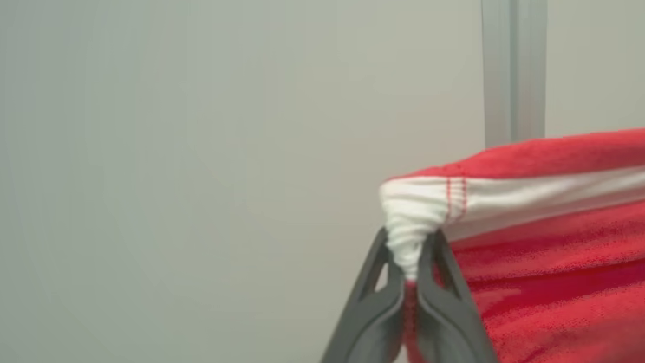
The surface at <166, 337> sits 16 in from the camera.
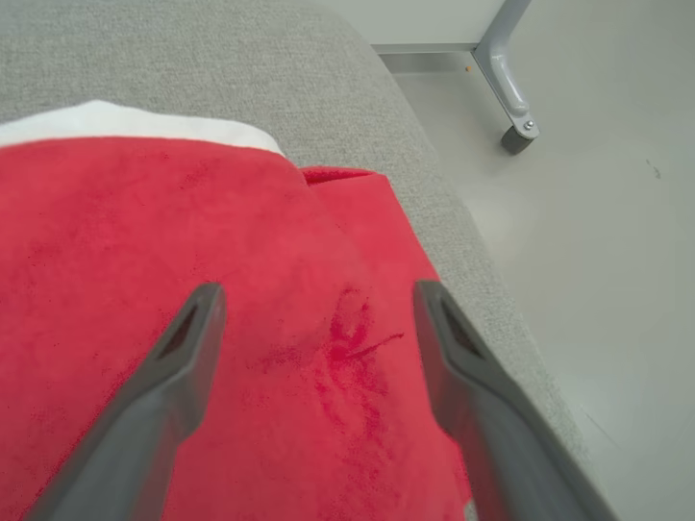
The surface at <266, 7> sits 12 in from the camera.
